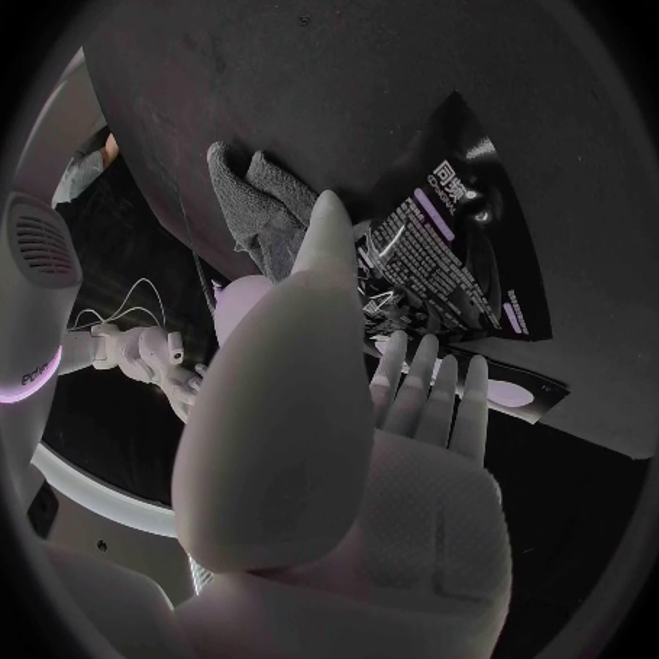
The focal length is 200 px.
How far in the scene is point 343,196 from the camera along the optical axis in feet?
0.357

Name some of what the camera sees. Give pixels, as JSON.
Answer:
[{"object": "packet", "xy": [445, 223]}]

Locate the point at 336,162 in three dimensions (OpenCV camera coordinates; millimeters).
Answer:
(4, -72, 92)

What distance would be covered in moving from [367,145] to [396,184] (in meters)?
0.021

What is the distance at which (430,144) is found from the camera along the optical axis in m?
0.061

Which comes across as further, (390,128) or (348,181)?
(348,181)

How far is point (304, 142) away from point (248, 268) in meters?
0.352

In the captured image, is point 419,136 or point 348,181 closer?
point 419,136

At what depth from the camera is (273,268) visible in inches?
6.87

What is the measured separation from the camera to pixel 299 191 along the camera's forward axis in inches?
4.47

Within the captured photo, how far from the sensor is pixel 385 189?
9.1 cm

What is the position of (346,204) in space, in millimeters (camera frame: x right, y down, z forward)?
(11, -62, 113)

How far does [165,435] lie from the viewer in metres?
1.069

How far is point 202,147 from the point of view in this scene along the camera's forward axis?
118mm

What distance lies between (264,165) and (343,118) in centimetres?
5.5

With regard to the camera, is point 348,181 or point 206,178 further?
point 206,178

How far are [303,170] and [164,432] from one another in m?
1.667

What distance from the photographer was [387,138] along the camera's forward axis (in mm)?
68
